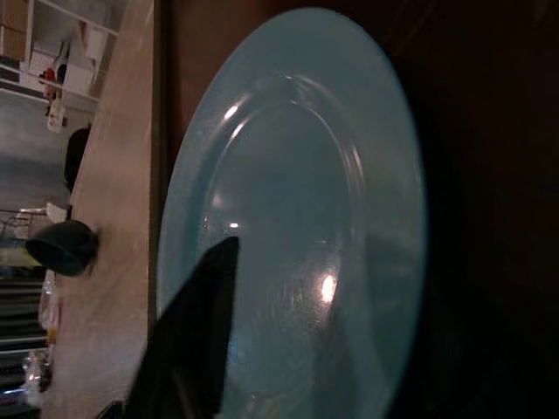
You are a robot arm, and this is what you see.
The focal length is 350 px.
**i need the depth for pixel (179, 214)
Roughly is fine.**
About 24 cm.

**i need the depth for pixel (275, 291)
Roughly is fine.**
About 15 cm.

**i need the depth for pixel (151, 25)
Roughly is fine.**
About 41 cm.

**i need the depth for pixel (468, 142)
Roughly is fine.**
About 9 cm.

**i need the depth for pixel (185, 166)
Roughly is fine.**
About 24 cm.

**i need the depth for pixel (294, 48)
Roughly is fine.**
About 16 cm.

